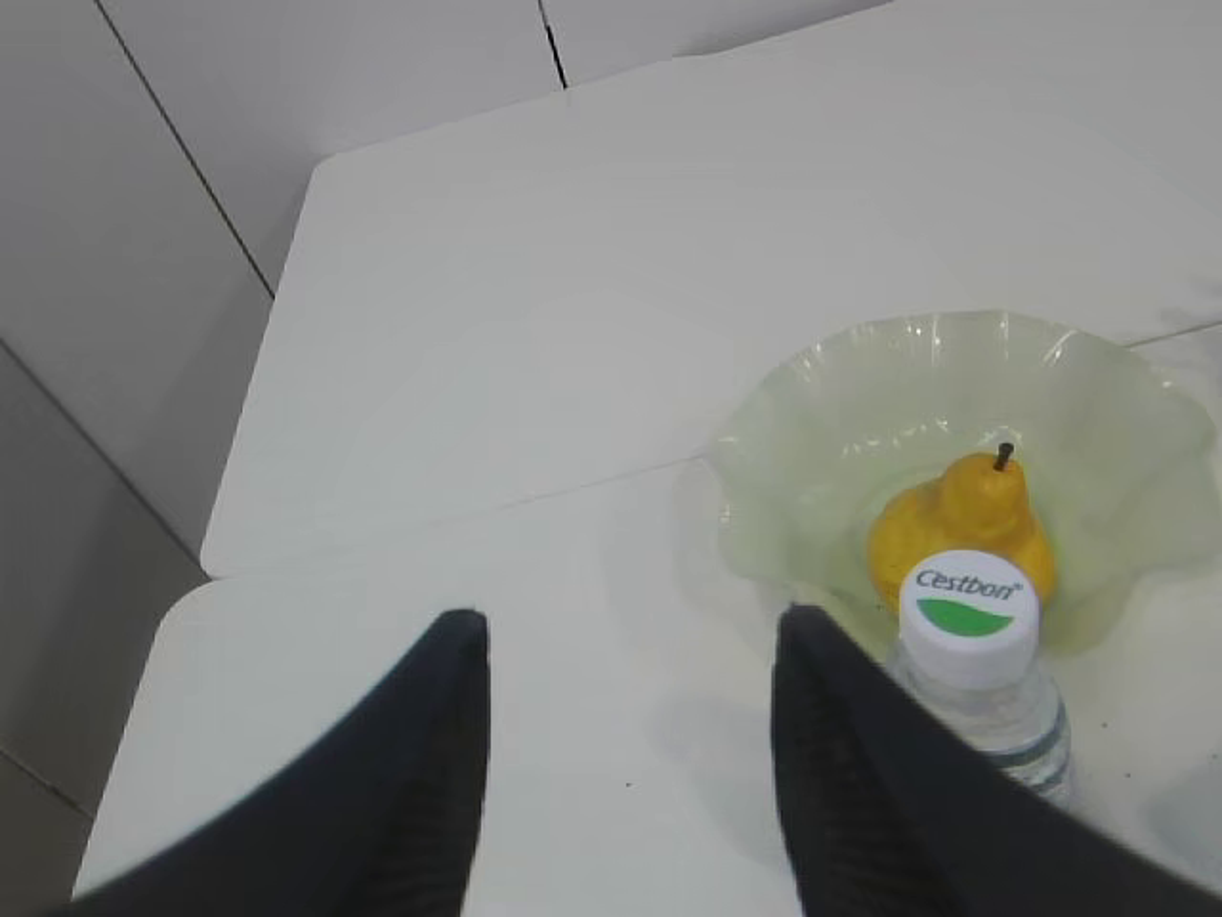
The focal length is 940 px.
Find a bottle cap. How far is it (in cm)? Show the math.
Position in the image: (969, 606)
Opposite edges: (969, 551), (969, 688)
Size in the image = 688 − 551 = 137 px
True size ≈ 3.3 cm
Depth = focal length × true size ÷ size in the image = 940 × 3.3 ÷ 137 = 22.6 cm
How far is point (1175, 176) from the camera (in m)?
0.632
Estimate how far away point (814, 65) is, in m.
0.890
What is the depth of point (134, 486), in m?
1.294
